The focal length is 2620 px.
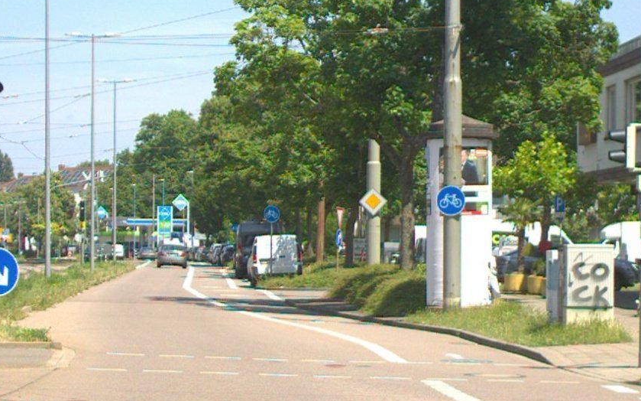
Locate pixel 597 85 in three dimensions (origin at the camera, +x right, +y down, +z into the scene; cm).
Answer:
(684, -281, 6496)

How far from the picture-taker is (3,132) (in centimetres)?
3452

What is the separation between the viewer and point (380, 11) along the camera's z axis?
62.5 meters

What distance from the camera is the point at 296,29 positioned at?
66.2m

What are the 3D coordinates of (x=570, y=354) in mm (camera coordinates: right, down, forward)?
(3600, 2212, 37842)

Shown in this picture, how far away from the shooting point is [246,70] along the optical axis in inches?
2750

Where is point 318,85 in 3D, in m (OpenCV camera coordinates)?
(-0.06, -3.17, 72.65)

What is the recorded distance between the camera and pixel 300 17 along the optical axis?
214ft

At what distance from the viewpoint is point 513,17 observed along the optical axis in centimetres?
5996

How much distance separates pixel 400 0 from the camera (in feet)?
197

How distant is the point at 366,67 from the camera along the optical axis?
6106cm

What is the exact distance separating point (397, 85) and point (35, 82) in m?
26.4

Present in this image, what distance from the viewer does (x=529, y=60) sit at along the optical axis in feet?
202
